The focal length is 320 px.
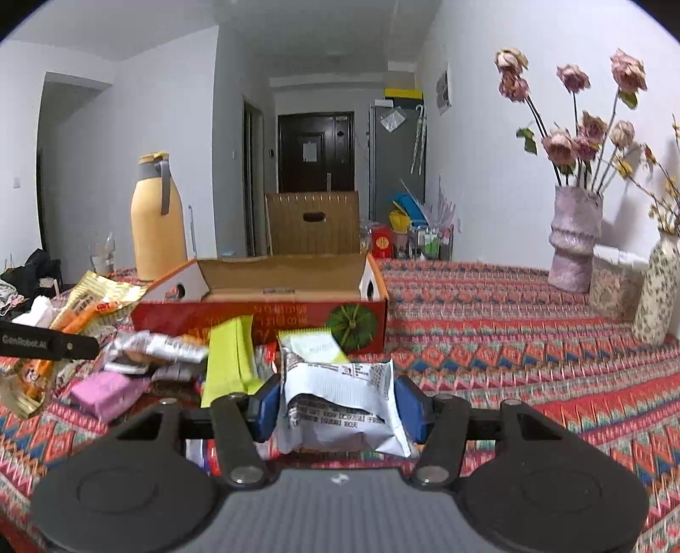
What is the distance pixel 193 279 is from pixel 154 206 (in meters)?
0.261

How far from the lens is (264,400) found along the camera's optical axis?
0.101 meters

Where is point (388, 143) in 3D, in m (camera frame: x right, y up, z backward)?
(0.464, 1.594, -2.782)

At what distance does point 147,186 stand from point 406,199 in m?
2.345

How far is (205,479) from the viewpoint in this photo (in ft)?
0.167

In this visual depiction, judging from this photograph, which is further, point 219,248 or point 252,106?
point 252,106

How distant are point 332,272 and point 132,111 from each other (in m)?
3.344

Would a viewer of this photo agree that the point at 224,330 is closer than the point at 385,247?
Yes

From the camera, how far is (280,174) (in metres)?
4.598

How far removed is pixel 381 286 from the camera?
0.376m

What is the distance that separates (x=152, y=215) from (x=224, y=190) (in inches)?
100.48

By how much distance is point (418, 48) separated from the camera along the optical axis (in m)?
2.451

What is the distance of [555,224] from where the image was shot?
581 mm

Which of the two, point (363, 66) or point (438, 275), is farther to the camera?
point (363, 66)

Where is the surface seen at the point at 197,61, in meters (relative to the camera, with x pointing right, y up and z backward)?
(-1.360, 2.322, -2.094)

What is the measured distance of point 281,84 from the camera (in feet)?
12.456

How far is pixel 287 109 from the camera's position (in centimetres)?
413.9

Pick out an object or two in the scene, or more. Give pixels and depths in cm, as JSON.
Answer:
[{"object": "open orange cardboard box", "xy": [264, 313], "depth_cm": 33.8}, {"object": "red patterned cloth", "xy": [510, 340], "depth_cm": 38.3}, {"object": "lime-green packet", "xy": [230, 357], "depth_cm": 24.4}]
